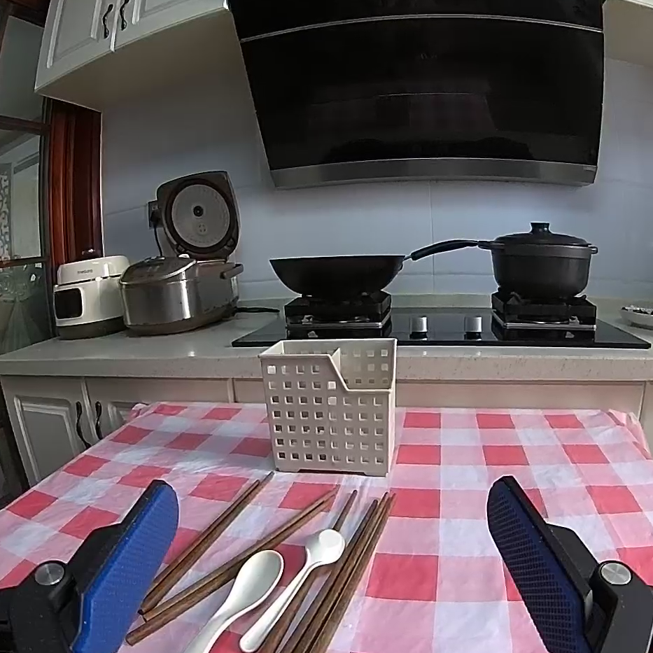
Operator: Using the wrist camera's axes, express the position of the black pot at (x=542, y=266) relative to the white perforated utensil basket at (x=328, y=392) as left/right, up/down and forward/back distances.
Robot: Right by 42.1 cm, up by 23.1 cm and forward by 29.9 cm.
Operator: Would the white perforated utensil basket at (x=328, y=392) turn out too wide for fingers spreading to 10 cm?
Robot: Yes.
